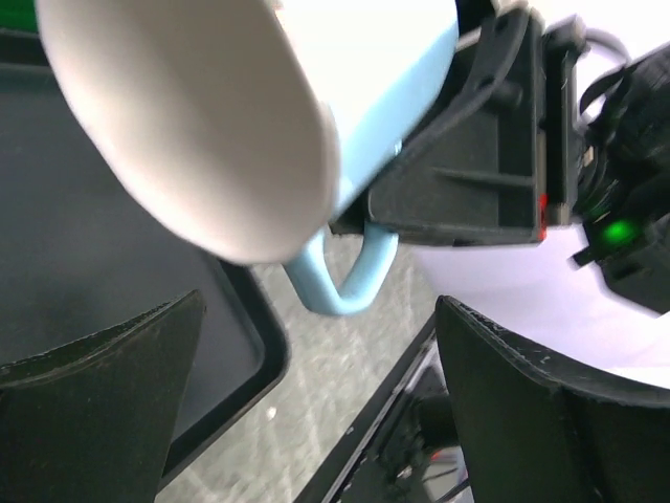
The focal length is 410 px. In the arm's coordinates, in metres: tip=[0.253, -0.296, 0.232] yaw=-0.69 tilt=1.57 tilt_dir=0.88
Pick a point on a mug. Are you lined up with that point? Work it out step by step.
Mug: pixel (243, 126)
Going straight down, the gripper lands at: (317, 302)
Offset right in the picture ≈ -0.066 m
Offset up in the picture ≈ -0.009 m (measured in the arm's xy plane; from this camera angle, the point appears above the landing spot)
Picture right, in the arm's axes = (cos(yaw), sin(yaw)) = (cos(-0.69), sin(-0.69)) = (0.771, -0.637)
Picture up, in the arm's axes = (-sin(yaw), cos(yaw)) = (0.637, 0.771)
Move = offset right * picture right + offset up * picture up = -0.066 * (0.771, -0.637) + (-0.009) * (0.637, 0.771) = (-0.057, 0.035) m
New position = tip + move = (0.253, -0.296) + (-0.057, 0.035) = (0.196, -0.261) m
Distance to move = sqrt((-0.057)^2 + 0.035^2) = 0.067 m
Lined up (within 0.02 m)? 0.067 >= 0.02, so no
